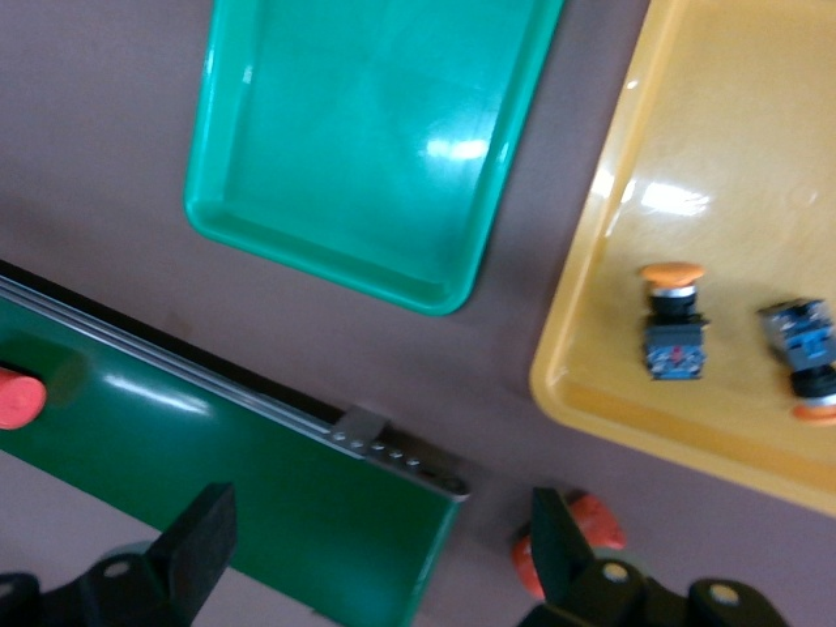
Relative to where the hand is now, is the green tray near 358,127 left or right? Left
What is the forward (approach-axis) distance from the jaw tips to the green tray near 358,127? 253 millimeters
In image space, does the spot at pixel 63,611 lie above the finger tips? No
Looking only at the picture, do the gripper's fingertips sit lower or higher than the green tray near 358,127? Lower
